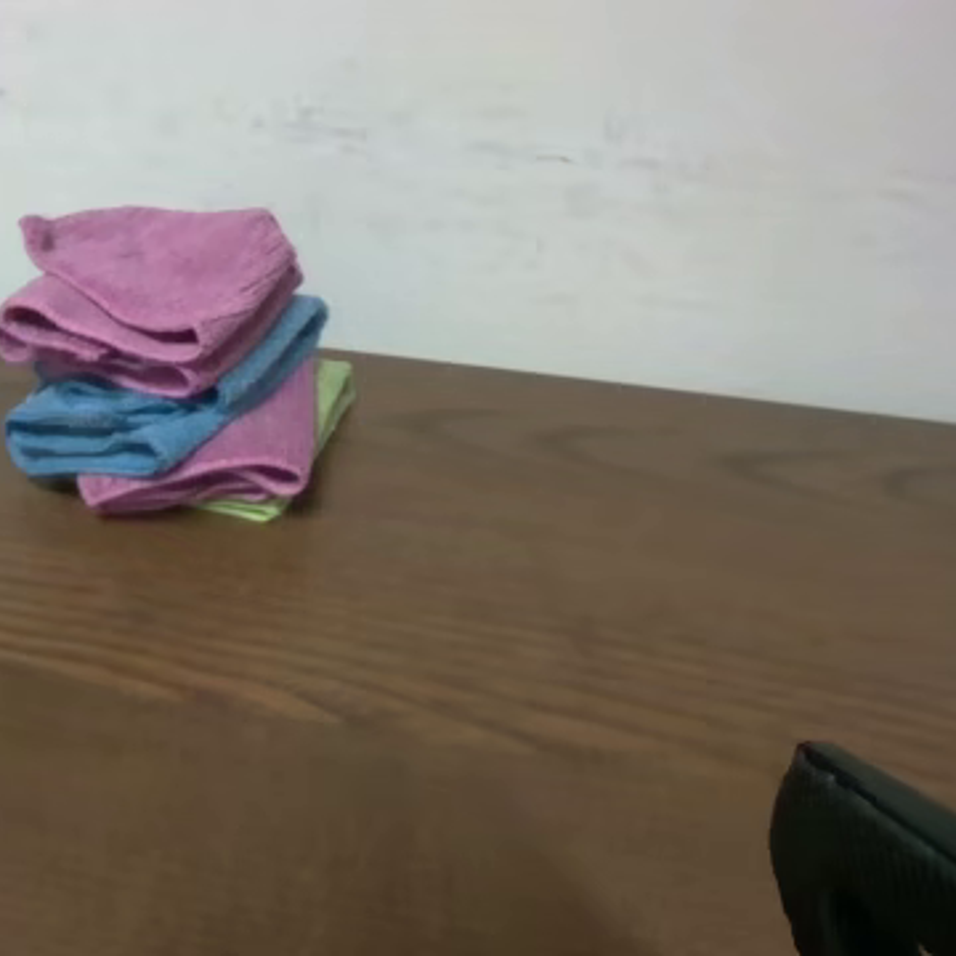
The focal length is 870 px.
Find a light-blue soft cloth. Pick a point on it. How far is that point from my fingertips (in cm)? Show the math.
Where the fingertips would meet: at (362, 784), depth ≈ 9.5 cm
Light-blue soft cloth: at (91, 426), depth ≈ 40.5 cm
Forward = object depth − fingertip depth = 40.5 − 9.5 = 31.0 cm
Right of the fingertips ≈ -13.1 cm
Down from the fingertips ≈ -5.9 cm
Distance = √(forward² + right² + down²) = √(31.0² + (-13.1)² + (-5.9)²) = 34.2 cm
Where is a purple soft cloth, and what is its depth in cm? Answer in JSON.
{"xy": [250, 466], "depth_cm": 41.0}
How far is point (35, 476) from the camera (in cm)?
46.1
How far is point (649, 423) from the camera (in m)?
0.566
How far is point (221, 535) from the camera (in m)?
0.427
